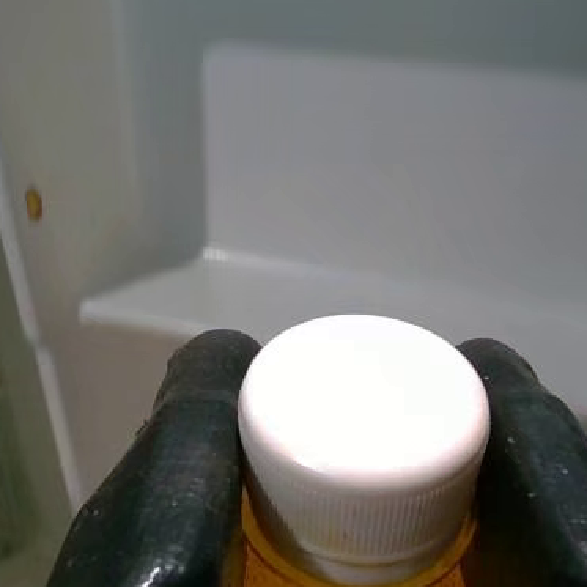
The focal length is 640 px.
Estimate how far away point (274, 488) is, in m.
0.068
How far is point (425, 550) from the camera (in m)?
0.071
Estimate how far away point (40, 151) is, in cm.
26.8
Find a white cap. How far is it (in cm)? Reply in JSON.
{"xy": [364, 411], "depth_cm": 7.0}
